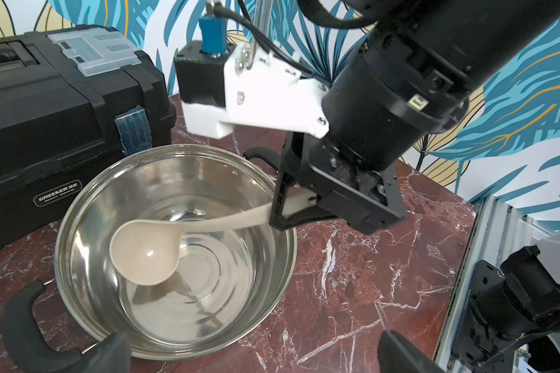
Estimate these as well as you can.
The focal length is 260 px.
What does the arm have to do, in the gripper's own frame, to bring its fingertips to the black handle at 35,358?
16.7 centimeters to the left, 10.7 centimeters down, 6.2 centimeters forward
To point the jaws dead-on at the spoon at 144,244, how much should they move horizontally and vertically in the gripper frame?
14.2 centimeters to the left, 12.0 centimeters down
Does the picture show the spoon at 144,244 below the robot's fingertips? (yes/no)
no
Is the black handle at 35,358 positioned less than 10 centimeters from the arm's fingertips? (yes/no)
no
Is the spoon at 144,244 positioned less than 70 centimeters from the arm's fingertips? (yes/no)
yes
